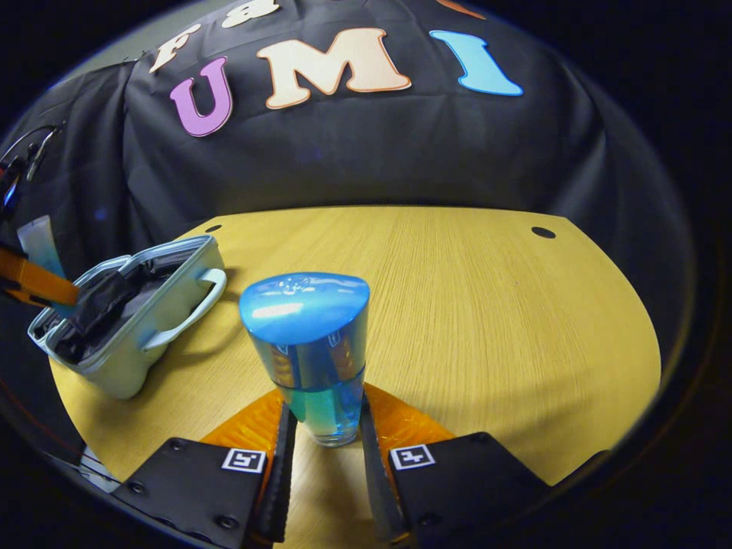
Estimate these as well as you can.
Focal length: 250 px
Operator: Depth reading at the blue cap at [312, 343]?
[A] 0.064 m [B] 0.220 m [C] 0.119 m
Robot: [A]
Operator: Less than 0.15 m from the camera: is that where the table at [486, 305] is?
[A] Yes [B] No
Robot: [B]
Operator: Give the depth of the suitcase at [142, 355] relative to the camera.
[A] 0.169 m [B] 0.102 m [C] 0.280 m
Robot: [A]
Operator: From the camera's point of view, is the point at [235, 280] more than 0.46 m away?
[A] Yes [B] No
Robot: [B]
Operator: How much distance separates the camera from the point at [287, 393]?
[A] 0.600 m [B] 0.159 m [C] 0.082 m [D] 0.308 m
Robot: [C]
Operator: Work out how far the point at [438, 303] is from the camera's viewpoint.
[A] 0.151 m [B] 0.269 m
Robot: [B]
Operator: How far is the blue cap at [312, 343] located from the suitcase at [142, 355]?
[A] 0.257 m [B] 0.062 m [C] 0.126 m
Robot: [A]
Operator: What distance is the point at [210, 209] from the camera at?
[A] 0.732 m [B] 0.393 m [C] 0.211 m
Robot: [A]
